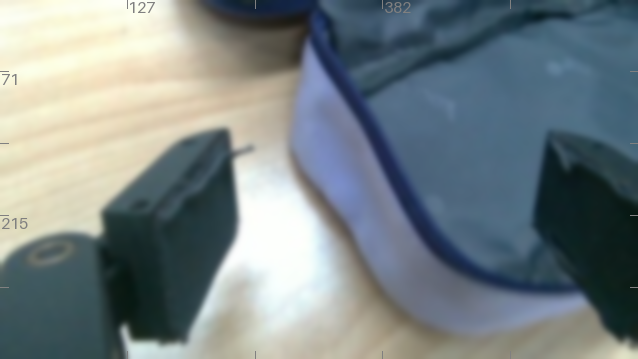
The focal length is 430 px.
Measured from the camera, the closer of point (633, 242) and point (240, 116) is point (633, 242).
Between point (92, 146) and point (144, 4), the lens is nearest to point (92, 146).
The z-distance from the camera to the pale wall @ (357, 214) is 13 cm.
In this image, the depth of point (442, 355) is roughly 13 cm.
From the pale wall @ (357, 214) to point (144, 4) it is 12 cm.
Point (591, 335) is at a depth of 14 cm.
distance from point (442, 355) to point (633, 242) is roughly 8 cm
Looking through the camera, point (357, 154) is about 12 cm away.
